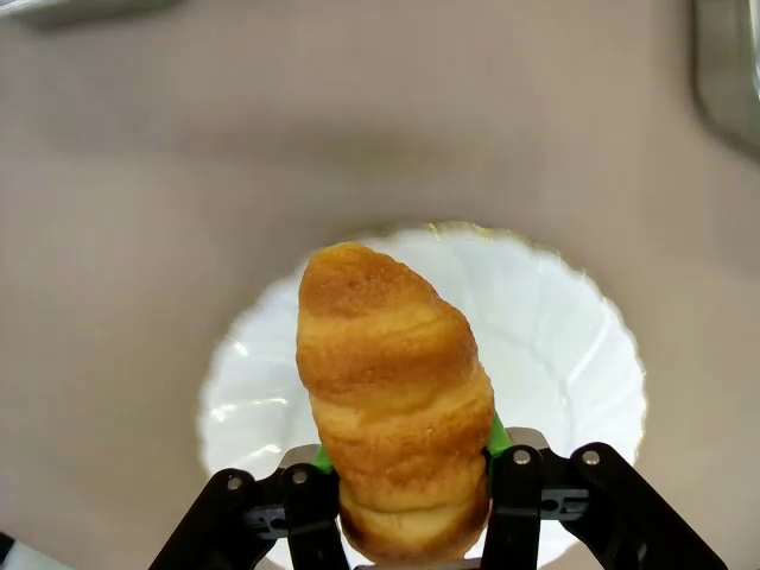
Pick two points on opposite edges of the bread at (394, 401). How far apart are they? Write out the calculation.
Real size ≈ 4.6 cm
Edges: (317, 424), (487, 376)
Size in the image = sqrt((487 - 317)^2 + (424 - 376)^2) = 177 px
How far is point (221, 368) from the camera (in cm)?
17.7
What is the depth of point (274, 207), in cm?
17.2
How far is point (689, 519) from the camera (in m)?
0.24
